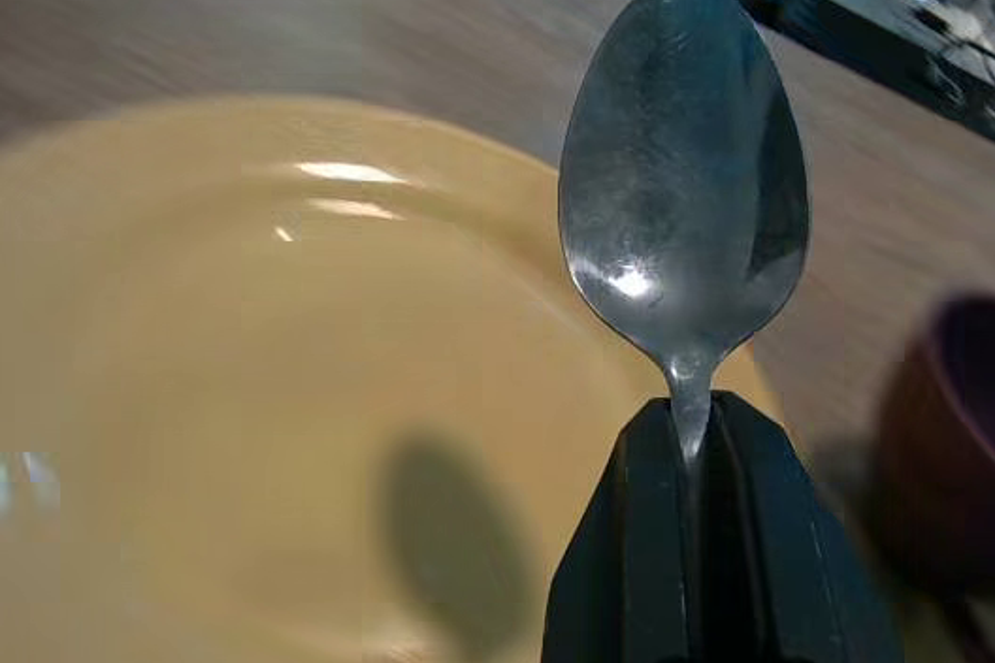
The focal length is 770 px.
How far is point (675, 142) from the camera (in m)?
0.12
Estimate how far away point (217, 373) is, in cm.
16.6
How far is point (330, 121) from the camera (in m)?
0.22
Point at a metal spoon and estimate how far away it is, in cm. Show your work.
Pixel: (685, 179)
Opposite edges: (560, 227), (807, 227)
Size in pixels = 807 - 560 = 247 px
True size ≈ 3.9 cm
Depth = focal length * true size / size in pixels = 770 * 3.9 / 247 = 12.2 cm
